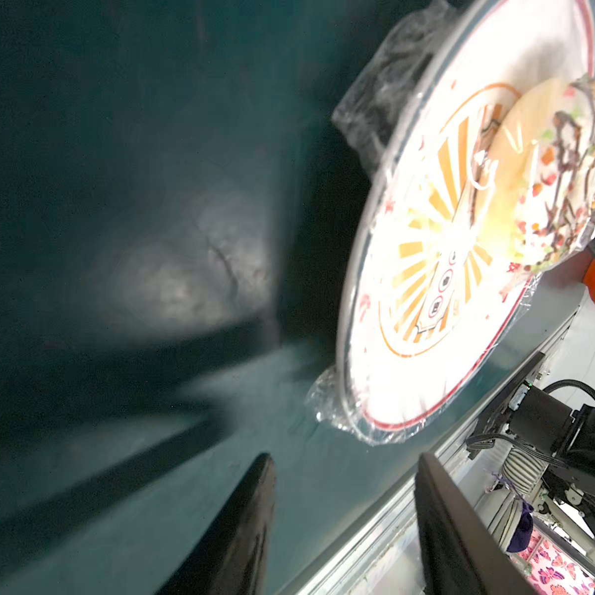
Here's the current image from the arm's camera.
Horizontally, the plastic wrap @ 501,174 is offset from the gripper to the right.
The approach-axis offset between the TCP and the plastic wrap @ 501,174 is 5.7 centimeters.
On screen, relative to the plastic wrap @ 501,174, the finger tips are lower.
